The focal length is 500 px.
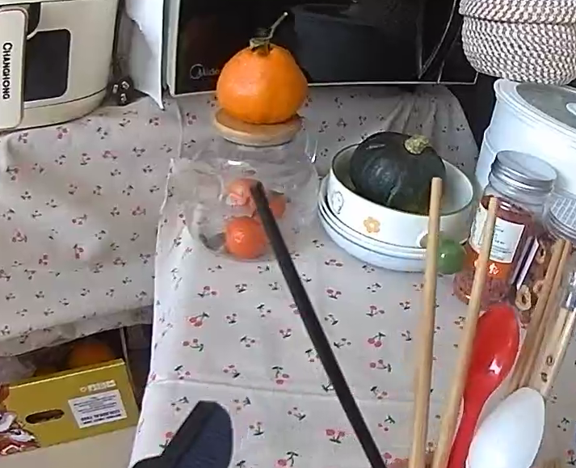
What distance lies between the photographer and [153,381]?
1.195ft

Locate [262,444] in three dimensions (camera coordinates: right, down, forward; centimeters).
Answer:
(-2.2, 14.0, 31.5)

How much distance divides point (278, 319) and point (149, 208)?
0.883 feet

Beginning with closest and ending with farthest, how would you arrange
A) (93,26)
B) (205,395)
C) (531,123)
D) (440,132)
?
(205,395), (531,123), (93,26), (440,132)

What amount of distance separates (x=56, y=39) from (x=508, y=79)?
19.69 inches

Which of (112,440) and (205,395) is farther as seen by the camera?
(112,440)

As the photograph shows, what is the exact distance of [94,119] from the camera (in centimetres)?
54.0

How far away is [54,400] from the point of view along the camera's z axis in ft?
1.877

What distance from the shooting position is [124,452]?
0.621 meters

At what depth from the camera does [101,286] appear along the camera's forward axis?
593mm

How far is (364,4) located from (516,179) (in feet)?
1.007

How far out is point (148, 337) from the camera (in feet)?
2.200

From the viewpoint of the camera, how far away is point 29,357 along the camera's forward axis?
560mm

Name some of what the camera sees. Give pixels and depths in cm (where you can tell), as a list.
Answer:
- black chopstick (313, 326)
- microwave (335, 4): 53.6 cm
- green squash (397, 203): 46.4 cm
- white spoon (500, 449): 16.5 cm
- red spoon (481, 368): 19.4 cm

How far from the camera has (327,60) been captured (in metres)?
0.578

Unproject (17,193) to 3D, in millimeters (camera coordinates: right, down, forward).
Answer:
(-307, -50, 497)

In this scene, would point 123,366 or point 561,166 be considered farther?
point 123,366

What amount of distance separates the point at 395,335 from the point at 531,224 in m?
0.154
